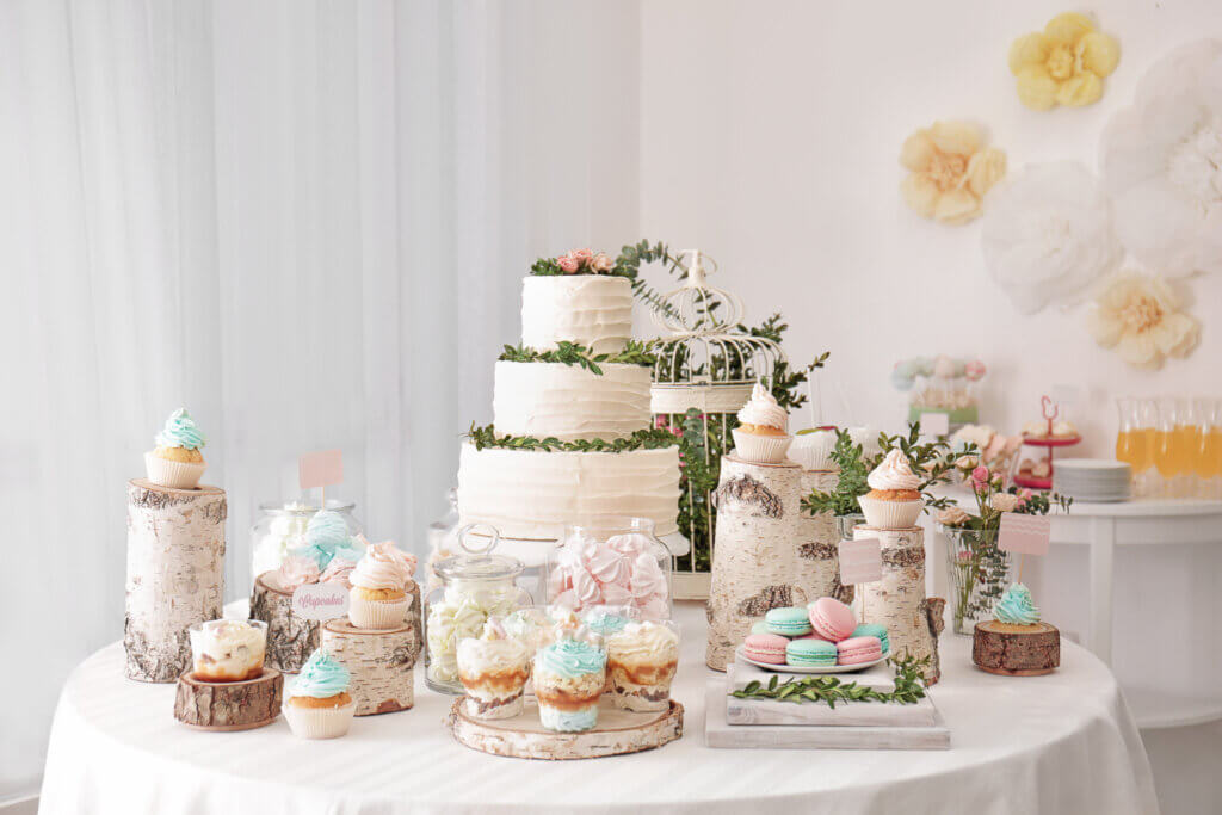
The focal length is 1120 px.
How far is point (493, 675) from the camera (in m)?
1.479
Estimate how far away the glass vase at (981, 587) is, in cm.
207.0
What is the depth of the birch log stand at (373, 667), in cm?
159.6
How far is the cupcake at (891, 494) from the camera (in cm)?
176.0
